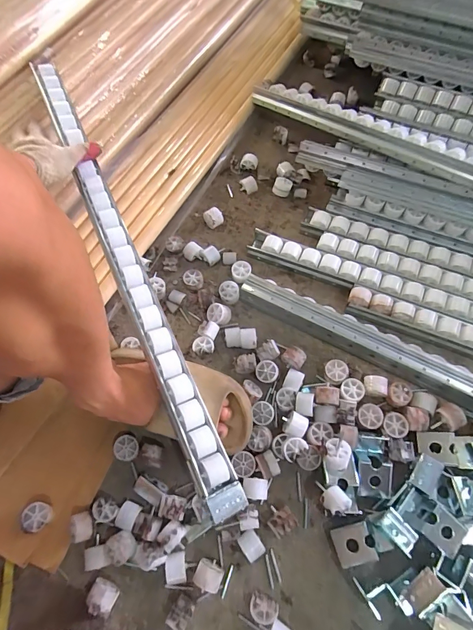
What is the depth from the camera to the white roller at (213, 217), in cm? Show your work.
Edge pixels: (208, 209), (218, 227)
Physical span across the line of sight ≈ 4.0 cm
Span in the image = √((218 - 208)² + (227 - 209)²) = 21 px
Focal length ≈ 360 px
Depth = focal length · physical span / span in the image = 360 · 4.0 / 21 = 68.6 cm
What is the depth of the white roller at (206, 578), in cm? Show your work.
Edge pixels: (213, 562), (202, 592)
Physical span across the line of sight ≈ 4.2 cm
Span in the image = √((213 - 202)² + (592 - 562)²) = 32 px
Depth = focal length · physical span / span in the image = 360 · 4.2 / 32 = 47.2 cm
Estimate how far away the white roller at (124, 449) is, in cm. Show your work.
Edge pixels: (126, 433), (126, 462)
Physical span across the line of sight ≈ 4.3 cm
Span in the image = 462 - 433 = 29 px
Depth = focal length · physical span / span in the image = 360 · 4.3 / 29 = 53.4 cm
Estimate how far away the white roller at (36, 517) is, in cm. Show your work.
Edge pixels: (20, 516), (52, 516)
Physical span across the line of sight ≈ 4.4 cm
Span in the image = 52 - 20 = 32 px
Depth = focal length · physical span / span in the image = 360 · 4.4 / 32 = 49.5 cm
